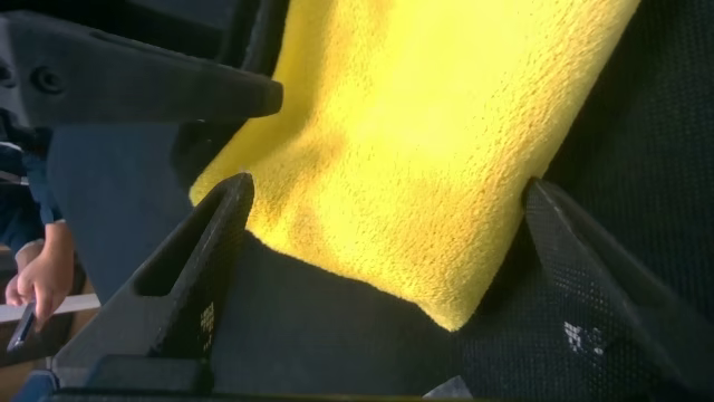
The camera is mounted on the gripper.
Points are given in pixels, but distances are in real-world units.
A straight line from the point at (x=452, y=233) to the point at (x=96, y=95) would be 4.5 in long.
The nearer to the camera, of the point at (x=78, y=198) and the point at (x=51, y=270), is the point at (x=78, y=198).
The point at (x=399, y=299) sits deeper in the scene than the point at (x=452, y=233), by 2.0 in.
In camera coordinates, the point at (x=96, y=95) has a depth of 4.1 in.
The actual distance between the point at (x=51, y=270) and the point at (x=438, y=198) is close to 36.7 in.
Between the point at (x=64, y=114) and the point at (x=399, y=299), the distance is 5.5 in.
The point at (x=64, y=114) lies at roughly 4.1 in from the camera.
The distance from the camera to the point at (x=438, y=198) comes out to 4.7 in.
